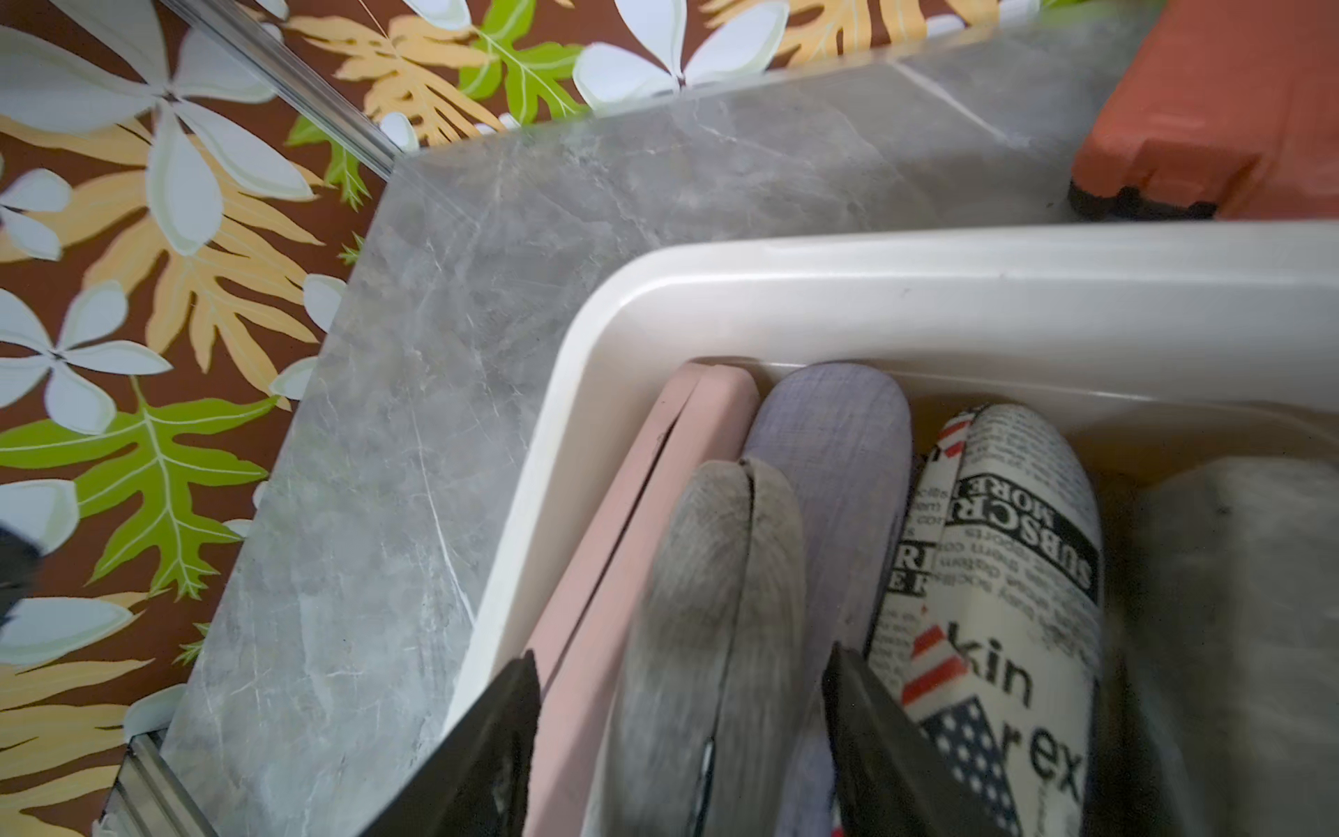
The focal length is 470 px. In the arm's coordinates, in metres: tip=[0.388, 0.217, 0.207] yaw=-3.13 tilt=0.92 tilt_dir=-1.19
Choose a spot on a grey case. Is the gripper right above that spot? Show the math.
Grey case: pixel (711, 579)
Going straight down, the gripper lands at: (677, 683)
Error right in the picture ~ 0.008 m
Error up in the picture ~ 0.019 m
Picture right, in the arm's axes = (cos(yaw), sin(yaw)) = (cos(-3.13), sin(-3.13)) = (-1.000, -0.012)
Picture up, in the arm's axes = (-sin(yaw), cos(yaw)) = (0.012, -1.000)
Move = error right * picture right + error up * picture up = 0.008 * (-1.000, -0.012) + 0.019 * (0.012, -1.000) = (-0.008, -0.019) m
Goal = tip + move = (0.388, 0.217) + (-0.008, -0.019) = (0.380, 0.198) m
Distance to move = sqrt((-0.008)**2 + (-0.019)**2) = 0.021 m
Lined up (within 0.02 m)? 0.021 >= 0.02, so no
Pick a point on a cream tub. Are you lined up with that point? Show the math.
Cream tub: pixel (943, 290)
Going straight down, the gripper lands at: (677, 683)
Error right in the picture ~ 0.065 m
Error up in the picture ~ 0.084 m
Picture right, in the arm's axes = (cos(yaw), sin(yaw)) = (cos(-3.13), sin(-3.13)) = (-1.000, -0.012)
Picture up, in the arm's axes = (-sin(yaw), cos(yaw)) = (0.012, -1.000)
Move = error right * picture right + error up * picture up = 0.065 * (-1.000, -0.012) + 0.084 * (0.012, -1.000) = (-0.064, -0.085) m
Goal = tip + move = (0.388, 0.217) + (-0.064, -0.085) = (0.324, 0.132) m
Distance to move = sqrt((-0.064)**2 + (-0.085)**2) = 0.106 m
Lined up (within 0.02 m)? 0.106 >= 0.02, so no
